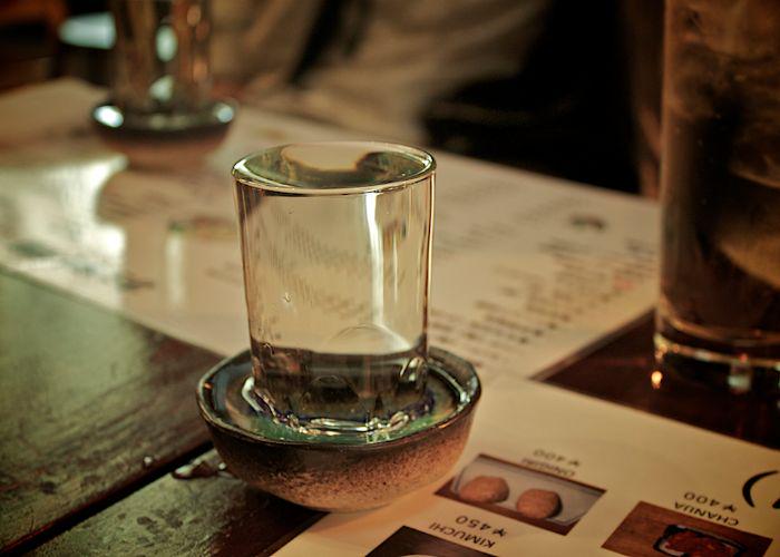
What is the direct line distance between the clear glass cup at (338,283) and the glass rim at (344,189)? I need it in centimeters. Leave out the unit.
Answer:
3
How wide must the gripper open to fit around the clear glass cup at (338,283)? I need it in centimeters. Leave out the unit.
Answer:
5
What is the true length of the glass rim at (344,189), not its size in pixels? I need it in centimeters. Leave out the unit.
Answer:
6
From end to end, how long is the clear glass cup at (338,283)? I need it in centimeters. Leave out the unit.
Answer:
9
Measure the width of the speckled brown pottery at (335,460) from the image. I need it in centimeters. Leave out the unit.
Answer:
7
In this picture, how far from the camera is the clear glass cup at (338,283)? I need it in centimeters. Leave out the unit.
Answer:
49
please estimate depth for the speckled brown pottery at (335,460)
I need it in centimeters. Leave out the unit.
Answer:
49
